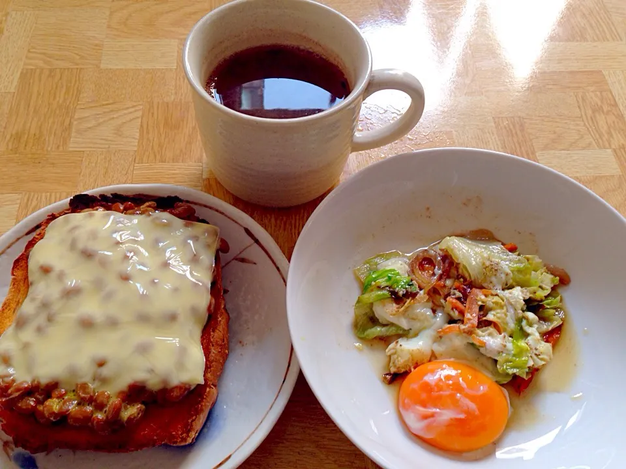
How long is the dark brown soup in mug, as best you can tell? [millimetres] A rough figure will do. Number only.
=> 64
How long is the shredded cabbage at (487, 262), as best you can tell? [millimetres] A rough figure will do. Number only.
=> 43
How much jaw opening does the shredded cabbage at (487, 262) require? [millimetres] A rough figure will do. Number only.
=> 22
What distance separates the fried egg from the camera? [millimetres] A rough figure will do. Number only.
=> 314
